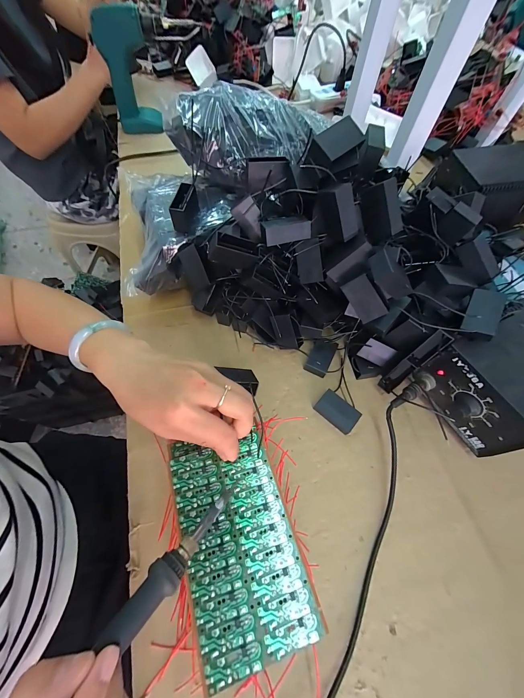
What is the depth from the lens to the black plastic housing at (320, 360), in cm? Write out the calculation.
Opposite edges: (329, 340), (314, 375)
Physical span across the view ≈ 4.9 cm
Span in pixels = √((329 − 314)² + (375 − 340)²) = 38 px
Focal length ≈ 270 px
Distance from the camera = focal length × physical span / span in pixels = 270 × 4.9 / 38 = 34.8 cm
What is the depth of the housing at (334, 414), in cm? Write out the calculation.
Opposite edges: (320, 397), (355, 425)
Physical span across the view ≈ 5.4 cm
Span in pixels = √((355 − 320)² + (425 − 397)²) = 45 px
Distance from the camera = focal length × physical span / span in pixels = 270 × 5.4 / 45 = 32.4 cm
